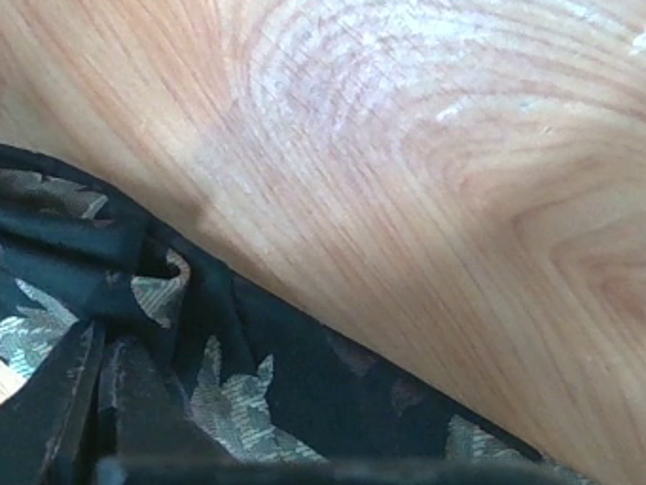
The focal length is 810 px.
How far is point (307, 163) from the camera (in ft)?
0.452

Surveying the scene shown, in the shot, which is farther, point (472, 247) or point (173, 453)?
point (472, 247)

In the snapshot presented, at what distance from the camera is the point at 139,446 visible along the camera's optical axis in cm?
8.7

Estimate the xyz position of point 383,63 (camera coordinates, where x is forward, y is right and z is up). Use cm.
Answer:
(12.8, 0.8, 2.7)

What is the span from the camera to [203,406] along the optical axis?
5.87 inches

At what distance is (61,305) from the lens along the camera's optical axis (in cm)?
13.8

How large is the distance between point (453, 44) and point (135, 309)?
0.065m

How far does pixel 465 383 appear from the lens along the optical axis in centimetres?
13.9

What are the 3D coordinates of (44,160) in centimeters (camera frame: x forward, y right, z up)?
(15.2, -5.4, 1.6)

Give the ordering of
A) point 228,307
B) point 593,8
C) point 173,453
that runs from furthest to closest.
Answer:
point 228,307, point 593,8, point 173,453

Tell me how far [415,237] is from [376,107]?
0.071 ft

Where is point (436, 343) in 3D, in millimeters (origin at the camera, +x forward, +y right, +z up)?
(139, 17, -16)

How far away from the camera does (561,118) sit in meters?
0.122

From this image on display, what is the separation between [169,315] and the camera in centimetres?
14.0

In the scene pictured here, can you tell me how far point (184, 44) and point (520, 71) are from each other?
0.055 m

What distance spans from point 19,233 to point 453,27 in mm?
78

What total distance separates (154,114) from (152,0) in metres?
0.020

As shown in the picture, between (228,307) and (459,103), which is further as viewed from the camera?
(228,307)

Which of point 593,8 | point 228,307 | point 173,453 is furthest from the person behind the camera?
point 228,307

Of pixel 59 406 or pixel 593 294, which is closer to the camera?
pixel 59 406

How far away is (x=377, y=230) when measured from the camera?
0.449 feet

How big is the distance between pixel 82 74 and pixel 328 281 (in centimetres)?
6.1

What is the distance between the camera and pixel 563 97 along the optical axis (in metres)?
0.121
